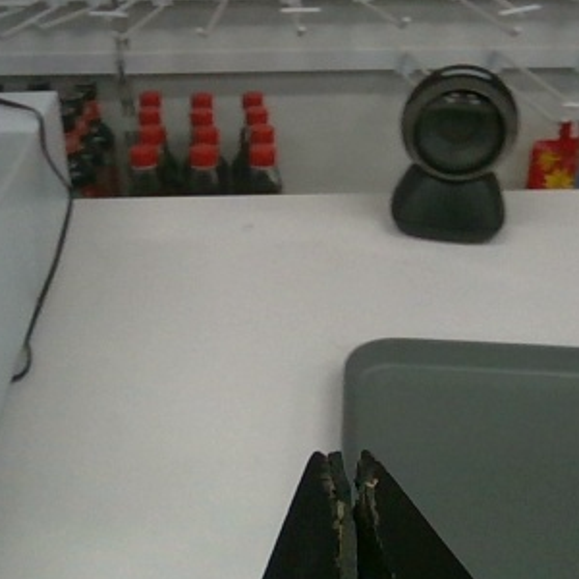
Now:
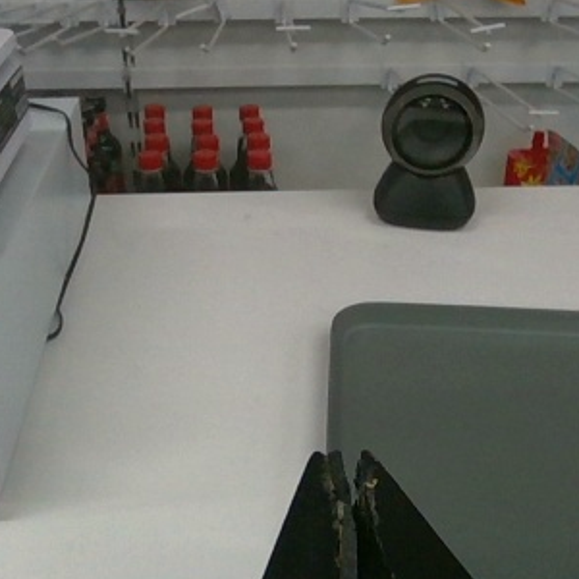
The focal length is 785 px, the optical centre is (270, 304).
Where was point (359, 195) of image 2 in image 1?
[375, 200]
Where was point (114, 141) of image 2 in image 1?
[107, 131]
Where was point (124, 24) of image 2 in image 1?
[116, 4]
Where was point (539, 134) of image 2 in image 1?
[567, 123]
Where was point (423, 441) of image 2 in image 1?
[454, 519]
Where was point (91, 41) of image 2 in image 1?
[80, 23]
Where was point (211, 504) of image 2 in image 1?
out of view
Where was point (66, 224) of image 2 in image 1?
[38, 239]
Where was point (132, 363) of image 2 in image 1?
[109, 412]
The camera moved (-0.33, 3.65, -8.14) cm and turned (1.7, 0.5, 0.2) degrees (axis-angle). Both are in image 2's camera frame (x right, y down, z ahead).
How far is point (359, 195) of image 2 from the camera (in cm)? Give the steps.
In image 1: (375, 200)
Lens distortion: small
Corrected for the turn = (375, 200) rotated by (-1.7, -0.5, -0.2) degrees = (367, 223)
Shift in y = 223 - 195 = 28 px
Pixels from centre = 223 - 304 = -81 px
Depth = (focal length × move down - pixels from centre × move ahead) / shift = (785 × 3.65 - (-81) × (-8.14)) / 28 = (2865.25 - 659.34) / 28 = 2205.91 / 28 = 78.8 cm
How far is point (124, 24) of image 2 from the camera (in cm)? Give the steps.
In image 1: (116, 4)
Lens distortion: small
Corrected for the turn = (116, 4) rotated by (-1.7, -0.5, -0.2) degrees = (110, 30)
Shift in x = 110 - 124 = -14 px
Pixels from centre = 110 - 270 = -160 px
Depth = (focal length × move right - pixels from centre × move ahead) / shift = (785 × (-0.33) - (-160) × (-8.14)) / (-14) = (-259.05 - 1302.4) / (-14) = -1561.45 / (-14) = 111.5 cm
